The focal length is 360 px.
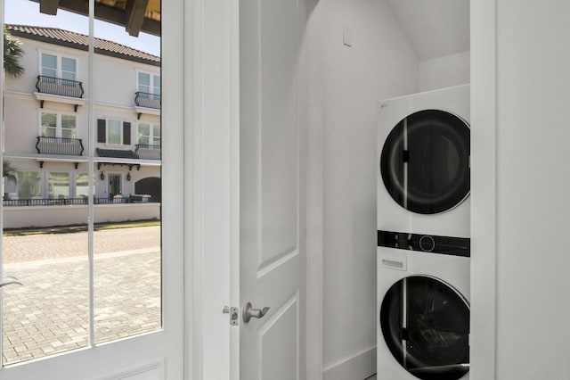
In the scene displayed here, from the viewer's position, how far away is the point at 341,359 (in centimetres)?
217

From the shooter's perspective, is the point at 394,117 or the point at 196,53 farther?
the point at 394,117

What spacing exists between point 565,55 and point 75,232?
1.49 m

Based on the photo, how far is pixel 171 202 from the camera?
1363 mm

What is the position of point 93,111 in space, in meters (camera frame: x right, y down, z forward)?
(-0.65, -0.27, 1.23)

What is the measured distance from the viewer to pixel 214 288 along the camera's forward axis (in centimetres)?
124

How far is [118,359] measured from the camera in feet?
4.06

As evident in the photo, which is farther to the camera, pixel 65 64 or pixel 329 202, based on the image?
pixel 329 202

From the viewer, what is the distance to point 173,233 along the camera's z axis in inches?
53.9

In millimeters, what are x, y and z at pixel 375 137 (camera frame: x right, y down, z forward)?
(608, -350, 2441)

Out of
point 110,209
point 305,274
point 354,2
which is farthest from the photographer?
point 354,2

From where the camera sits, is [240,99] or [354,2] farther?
[354,2]

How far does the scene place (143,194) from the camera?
1337 mm

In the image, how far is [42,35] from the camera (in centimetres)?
113

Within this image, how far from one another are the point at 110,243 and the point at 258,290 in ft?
1.82

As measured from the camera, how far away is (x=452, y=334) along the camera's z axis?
172cm

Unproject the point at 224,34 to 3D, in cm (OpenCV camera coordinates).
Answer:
(-19, -50, 117)

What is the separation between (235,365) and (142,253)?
0.57 m

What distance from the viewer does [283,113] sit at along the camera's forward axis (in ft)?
4.61

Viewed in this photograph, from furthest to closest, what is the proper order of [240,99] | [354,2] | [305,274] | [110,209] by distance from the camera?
[354,2]
[305,274]
[110,209]
[240,99]

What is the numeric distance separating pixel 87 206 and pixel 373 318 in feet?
6.25

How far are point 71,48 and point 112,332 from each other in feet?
3.14

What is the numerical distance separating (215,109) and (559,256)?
1066 millimetres
